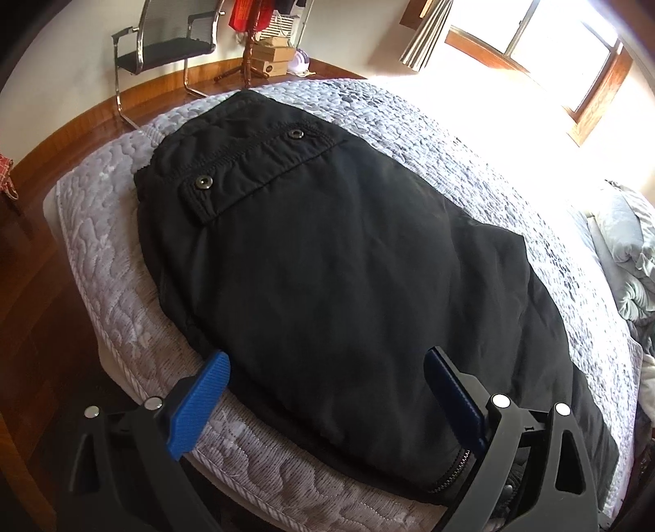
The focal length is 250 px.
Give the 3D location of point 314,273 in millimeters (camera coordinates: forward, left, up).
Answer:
(137, 7, 2)

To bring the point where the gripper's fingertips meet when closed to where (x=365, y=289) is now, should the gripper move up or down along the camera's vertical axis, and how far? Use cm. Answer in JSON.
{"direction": "up", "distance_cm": 2.8}

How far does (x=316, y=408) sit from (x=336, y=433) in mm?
18

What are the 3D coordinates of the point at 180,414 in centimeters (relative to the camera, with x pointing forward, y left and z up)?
(6.2, 4.8, -4.5)

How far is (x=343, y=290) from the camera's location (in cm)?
13.8

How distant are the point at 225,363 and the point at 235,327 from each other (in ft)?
0.070

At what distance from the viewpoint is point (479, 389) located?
7.4cm

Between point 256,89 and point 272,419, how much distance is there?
1.585ft

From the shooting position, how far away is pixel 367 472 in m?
0.110

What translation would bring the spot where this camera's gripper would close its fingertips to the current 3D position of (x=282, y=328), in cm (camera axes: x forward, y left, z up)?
(-0.7, 2.2, 0.9)

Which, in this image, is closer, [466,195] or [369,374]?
[369,374]

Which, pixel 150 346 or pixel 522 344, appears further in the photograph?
pixel 522 344

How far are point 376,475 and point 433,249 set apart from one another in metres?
0.155

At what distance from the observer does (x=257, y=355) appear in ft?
0.383

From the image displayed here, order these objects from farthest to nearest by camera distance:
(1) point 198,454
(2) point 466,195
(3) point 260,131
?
(2) point 466,195 → (3) point 260,131 → (1) point 198,454

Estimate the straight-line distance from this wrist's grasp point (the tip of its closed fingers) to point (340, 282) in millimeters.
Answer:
34

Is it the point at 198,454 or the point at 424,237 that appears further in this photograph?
the point at 424,237

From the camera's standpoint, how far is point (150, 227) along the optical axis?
0.138 metres

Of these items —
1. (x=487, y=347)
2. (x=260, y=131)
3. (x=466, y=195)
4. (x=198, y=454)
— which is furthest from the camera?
(x=466, y=195)

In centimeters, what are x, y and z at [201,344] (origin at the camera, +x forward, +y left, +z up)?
(12.2, 6.9, -3.7)

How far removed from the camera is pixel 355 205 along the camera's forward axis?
16.2cm

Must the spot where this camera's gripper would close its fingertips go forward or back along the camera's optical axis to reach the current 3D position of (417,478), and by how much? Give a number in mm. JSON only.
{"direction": "back", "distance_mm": 27}

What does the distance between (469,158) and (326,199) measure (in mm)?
479

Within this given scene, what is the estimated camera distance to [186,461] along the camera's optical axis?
0.108 m

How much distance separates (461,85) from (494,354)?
76.63 inches

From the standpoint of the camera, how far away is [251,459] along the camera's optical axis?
113 millimetres

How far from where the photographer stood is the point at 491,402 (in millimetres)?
64
